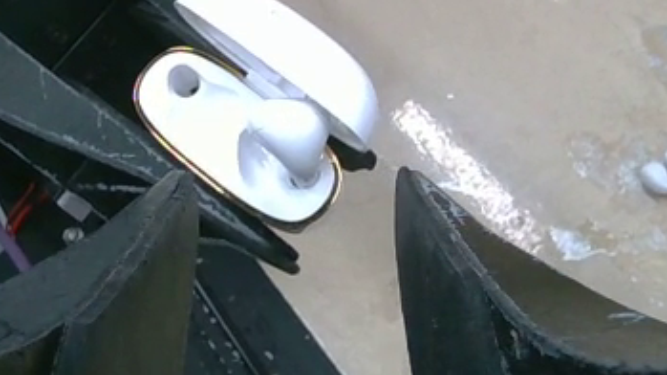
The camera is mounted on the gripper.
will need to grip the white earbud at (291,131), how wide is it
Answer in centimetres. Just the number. 1.8
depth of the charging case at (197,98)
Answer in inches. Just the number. 6.7
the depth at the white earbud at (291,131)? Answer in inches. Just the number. 6.0
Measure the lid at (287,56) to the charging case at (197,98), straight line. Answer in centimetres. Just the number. 2.7
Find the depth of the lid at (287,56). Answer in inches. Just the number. 6.2
